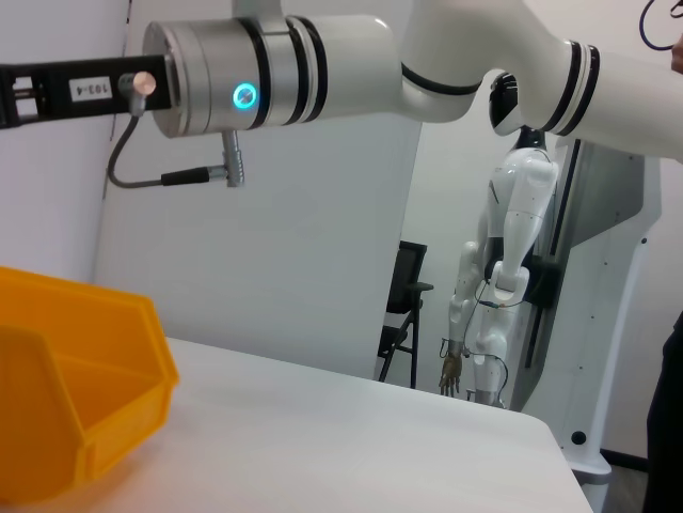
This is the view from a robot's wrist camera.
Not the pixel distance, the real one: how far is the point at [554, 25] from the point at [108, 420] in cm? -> 268.6 cm or so.
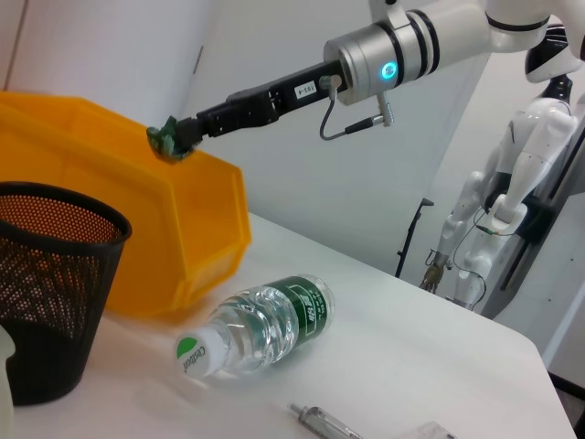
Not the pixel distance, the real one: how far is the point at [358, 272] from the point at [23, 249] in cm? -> 53.8 cm or so.
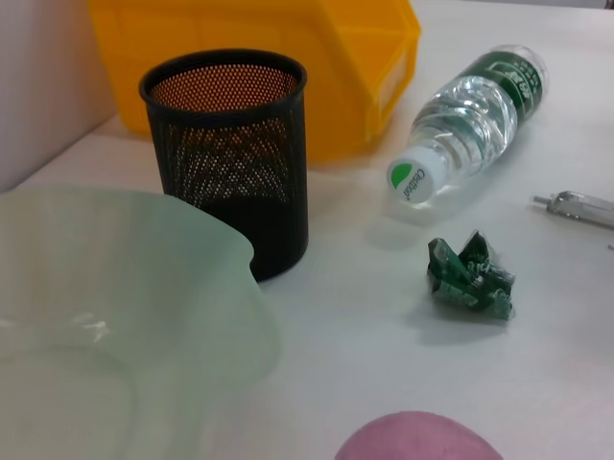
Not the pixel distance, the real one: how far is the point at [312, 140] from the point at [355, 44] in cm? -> 11.7 cm or so.
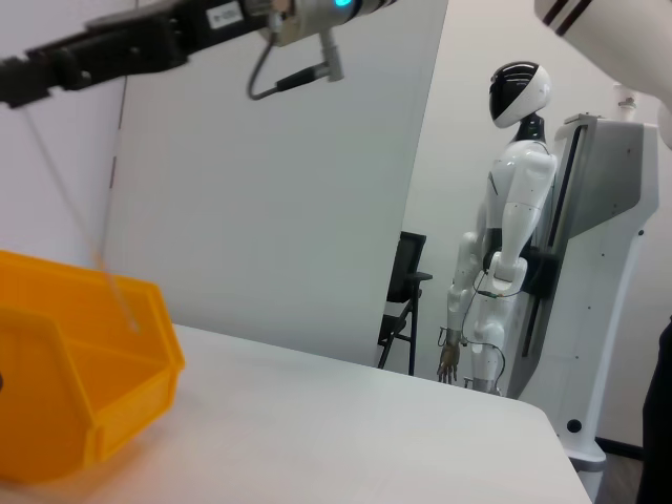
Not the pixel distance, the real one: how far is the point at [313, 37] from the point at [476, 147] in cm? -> 201.6 cm or so.
